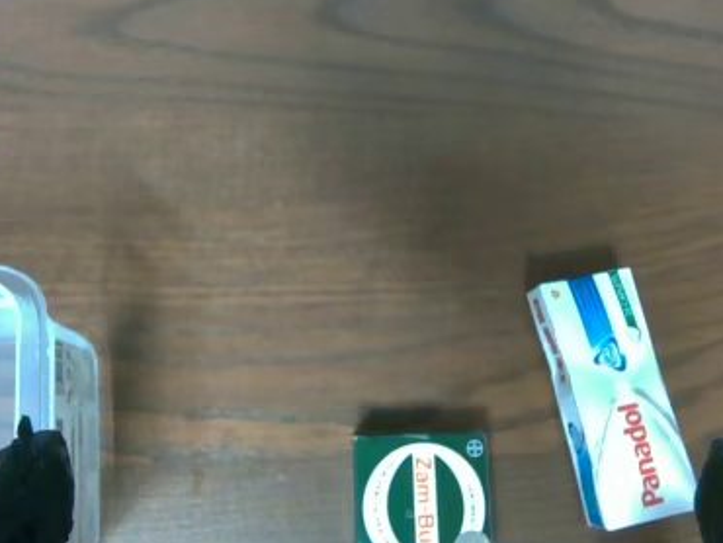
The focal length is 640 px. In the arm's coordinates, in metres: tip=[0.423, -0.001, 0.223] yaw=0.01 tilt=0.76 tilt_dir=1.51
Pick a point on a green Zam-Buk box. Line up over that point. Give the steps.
Green Zam-Buk box: pixel (421, 471)
Going straight down, the gripper lands at: (349, 475)
Gap right in the image ~ 0.033 m
Gap up in the image ~ 0.003 m
Image right, in the arm's axes = (cos(yaw), sin(yaw)) = (cos(0.01), sin(0.01)) = (1.000, 0.010)
Image up, in the arm's axes = (-sin(yaw), cos(yaw)) = (-0.010, 1.000)
Move = gap right * image right + gap up * image up = 0.033 * (1.000, 0.010) + 0.003 * (-0.010, 1.000) = (0.033, 0.003) m
New position = tip + move = (0.423, -0.001) + (0.033, 0.003) = (0.456, 0.002) m
Distance to move = sqrt(0.033**2 + 0.003**2) = 0.033 m
Lined up already (within 0.02 m)? 0.033 >= 0.02, so no
